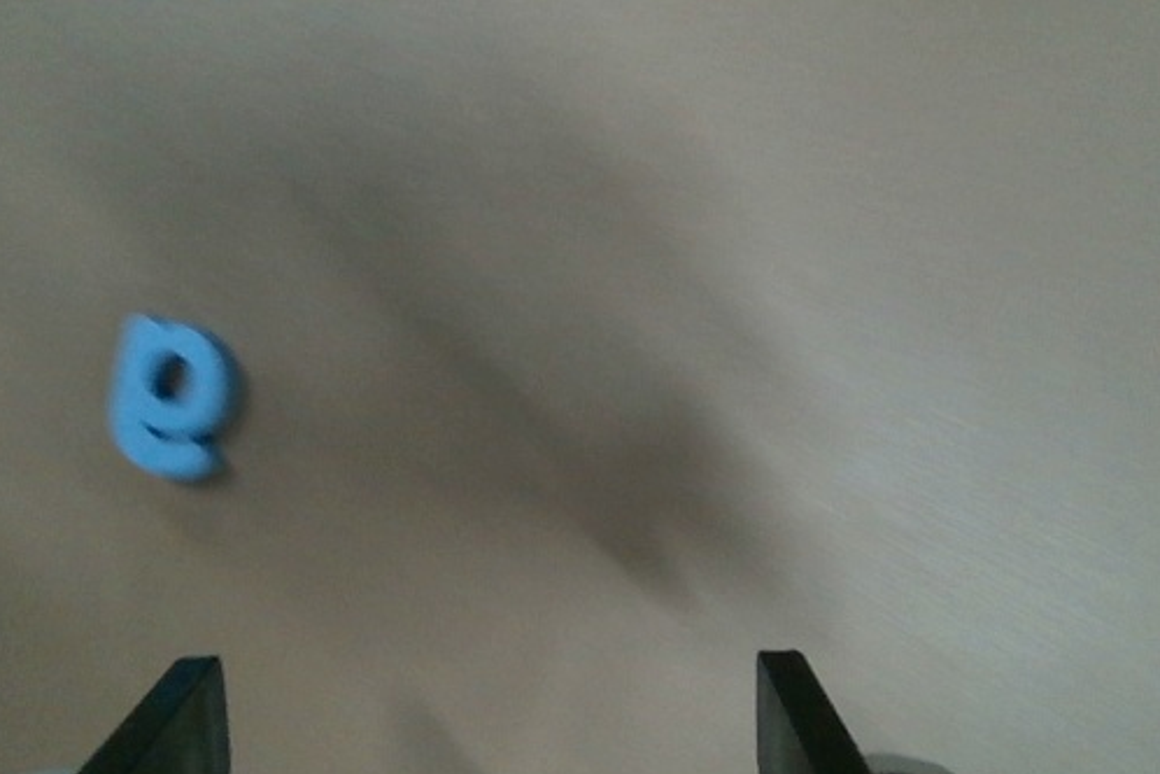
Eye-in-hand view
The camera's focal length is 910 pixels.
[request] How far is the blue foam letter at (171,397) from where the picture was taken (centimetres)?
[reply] 20.0 centimetres, roughly.
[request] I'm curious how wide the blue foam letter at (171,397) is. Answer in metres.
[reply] It measures about 0.026 metres.
